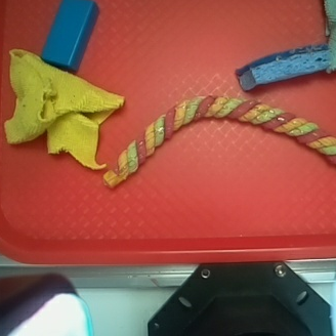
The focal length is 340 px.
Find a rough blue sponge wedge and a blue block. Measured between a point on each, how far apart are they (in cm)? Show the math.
Rough blue sponge wedge: pixel (285, 65), depth ≈ 26.1 cm
Blue block: pixel (71, 32), depth ≈ 27.3 cm
Offset across the image ≈ 17.7 cm
Depth offset = 27.3 - 26.1 = 1.2 cm
Straight-line distance = √(offset across the image² + depth offset²) = √(17.7² + 1.2²) = 17.7 cm
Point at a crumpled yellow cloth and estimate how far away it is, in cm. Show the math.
Pixel: (53, 109)
Opposite edges: (47, 144), (69, 73)
Size in the image = √((69 - 47)² + (144 - 73)²) = 74 px
Real size ≈ 6.0 cm
Depth = focal length · real size / size in the image = 340 · 6.0 / 74 = 27.6 cm
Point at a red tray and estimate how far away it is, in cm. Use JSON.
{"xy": [210, 224], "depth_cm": 27.7}
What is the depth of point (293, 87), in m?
0.285
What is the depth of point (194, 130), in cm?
28.0
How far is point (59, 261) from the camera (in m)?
0.265
